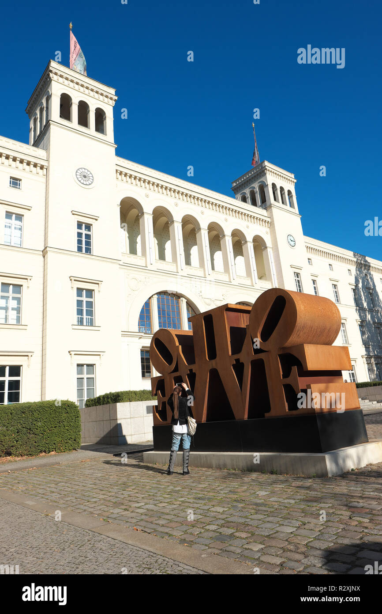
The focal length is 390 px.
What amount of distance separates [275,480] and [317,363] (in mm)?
2350

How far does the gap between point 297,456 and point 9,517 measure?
4.95 metres

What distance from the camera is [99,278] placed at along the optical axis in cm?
2433

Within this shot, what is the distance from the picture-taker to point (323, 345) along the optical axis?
8070 millimetres

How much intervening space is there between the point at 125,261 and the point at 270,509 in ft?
76.8

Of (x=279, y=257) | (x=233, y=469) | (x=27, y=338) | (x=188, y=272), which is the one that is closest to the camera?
(x=233, y=469)

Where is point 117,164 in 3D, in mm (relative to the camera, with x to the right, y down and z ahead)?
(-5316, -10297, 28188)

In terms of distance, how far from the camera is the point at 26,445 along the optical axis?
14031mm

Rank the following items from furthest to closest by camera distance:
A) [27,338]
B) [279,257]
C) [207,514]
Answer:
[279,257]
[27,338]
[207,514]

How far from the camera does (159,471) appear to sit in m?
9.56

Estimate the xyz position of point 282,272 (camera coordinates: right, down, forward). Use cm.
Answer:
(864, -321, 3659)

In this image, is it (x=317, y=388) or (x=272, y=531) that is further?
(x=317, y=388)

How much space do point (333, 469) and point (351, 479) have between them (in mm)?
410

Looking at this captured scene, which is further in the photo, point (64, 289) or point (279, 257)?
point (279, 257)

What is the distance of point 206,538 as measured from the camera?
14.2ft

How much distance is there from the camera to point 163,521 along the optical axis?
5152 mm

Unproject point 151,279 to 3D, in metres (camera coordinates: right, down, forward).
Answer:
(-2.78, -1.93, 27.73)

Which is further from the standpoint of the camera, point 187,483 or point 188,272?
point 188,272

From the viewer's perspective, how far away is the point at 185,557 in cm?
374

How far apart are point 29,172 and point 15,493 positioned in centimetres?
2109

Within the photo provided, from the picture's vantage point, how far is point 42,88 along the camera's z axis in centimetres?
2762

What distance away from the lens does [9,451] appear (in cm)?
1384

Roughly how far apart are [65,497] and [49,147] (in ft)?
76.5
